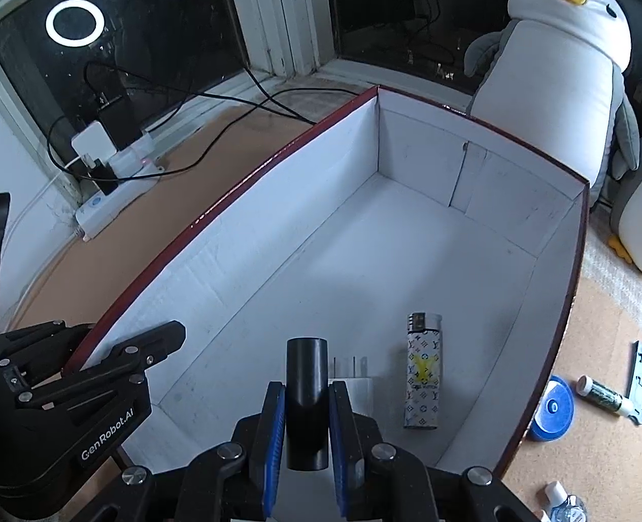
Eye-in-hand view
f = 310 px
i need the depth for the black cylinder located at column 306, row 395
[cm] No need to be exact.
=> 11 centimetres
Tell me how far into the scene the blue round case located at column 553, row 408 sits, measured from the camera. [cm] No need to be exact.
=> 16 centimetres
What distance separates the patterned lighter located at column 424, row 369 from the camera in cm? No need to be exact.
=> 19 centimetres
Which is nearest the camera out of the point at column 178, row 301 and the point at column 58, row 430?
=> The point at column 58, row 430
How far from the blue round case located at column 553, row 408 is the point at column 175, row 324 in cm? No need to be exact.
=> 27 centimetres
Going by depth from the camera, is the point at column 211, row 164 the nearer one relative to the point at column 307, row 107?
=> Yep
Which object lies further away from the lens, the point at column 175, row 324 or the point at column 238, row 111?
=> The point at column 238, row 111
